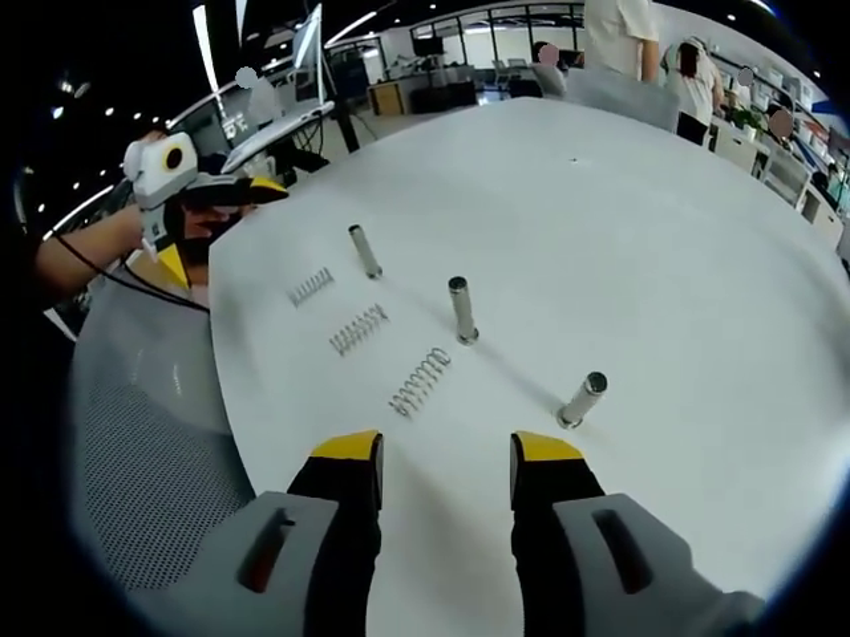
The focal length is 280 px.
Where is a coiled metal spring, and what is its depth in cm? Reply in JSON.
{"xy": [412, 394], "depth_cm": 18.8}
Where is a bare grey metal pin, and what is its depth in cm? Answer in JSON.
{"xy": [571, 414], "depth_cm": 14.2}
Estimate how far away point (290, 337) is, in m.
0.24
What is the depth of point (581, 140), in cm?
45.7
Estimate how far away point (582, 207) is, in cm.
29.2
